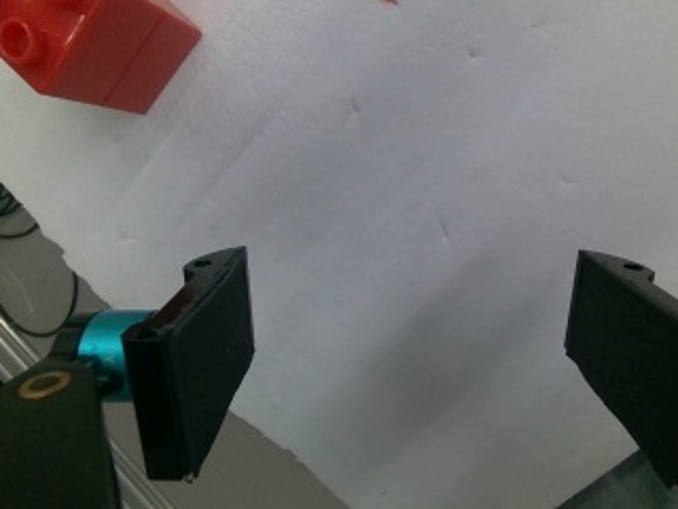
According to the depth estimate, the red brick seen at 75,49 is 0.11 metres from the camera.
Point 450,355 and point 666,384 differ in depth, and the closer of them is point 666,384.
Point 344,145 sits 0.13 metres from the camera.
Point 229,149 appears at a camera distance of 0.14 metres.
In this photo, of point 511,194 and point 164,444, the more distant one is point 511,194.
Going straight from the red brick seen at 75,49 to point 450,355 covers 0.12 metres.
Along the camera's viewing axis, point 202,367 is 0.08 metres out.
